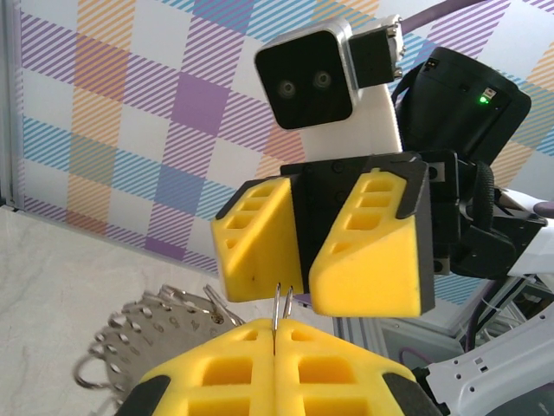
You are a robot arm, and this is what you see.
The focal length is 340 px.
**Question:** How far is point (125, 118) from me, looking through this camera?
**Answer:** It's roughly 614 mm from the lens.

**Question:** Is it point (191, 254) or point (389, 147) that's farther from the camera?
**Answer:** Point (191, 254), it's more distant.

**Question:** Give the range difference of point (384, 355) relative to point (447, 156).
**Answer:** Approximately 495 mm.

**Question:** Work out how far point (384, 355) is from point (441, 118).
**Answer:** They're about 570 mm apart.

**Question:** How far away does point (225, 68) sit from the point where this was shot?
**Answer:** Depth: 561 mm.

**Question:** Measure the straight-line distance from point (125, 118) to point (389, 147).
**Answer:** ~570 mm

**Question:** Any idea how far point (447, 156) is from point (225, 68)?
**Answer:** Straight line: 484 mm.

